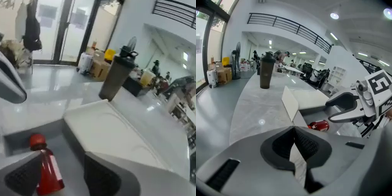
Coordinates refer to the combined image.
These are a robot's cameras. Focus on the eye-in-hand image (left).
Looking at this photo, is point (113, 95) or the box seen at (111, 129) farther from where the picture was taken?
point (113, 95)

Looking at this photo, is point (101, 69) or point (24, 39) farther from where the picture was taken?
point (101, 69)

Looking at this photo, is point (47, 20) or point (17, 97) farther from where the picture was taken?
point (47, 20)

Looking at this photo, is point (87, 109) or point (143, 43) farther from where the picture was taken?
point (143, 43)

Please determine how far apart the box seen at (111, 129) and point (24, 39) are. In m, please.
2.191

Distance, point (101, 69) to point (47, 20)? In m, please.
1.859

